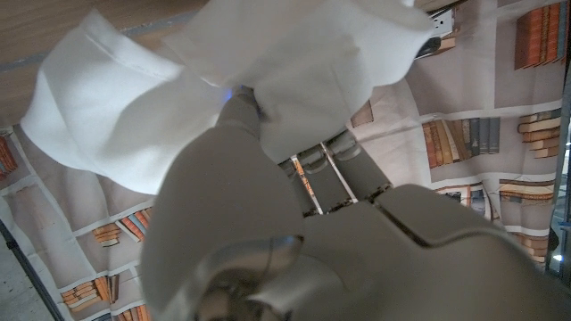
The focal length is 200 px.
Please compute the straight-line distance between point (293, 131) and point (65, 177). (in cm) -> 82.8
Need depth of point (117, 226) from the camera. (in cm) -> 61.5
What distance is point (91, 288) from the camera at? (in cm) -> 68.1
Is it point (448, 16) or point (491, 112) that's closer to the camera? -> point (448, 16)
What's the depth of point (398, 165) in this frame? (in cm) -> 50.1
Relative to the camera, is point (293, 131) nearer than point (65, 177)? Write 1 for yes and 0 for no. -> 1
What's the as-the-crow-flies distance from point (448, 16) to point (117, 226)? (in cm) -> 98.9
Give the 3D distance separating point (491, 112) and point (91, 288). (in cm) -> 128.0
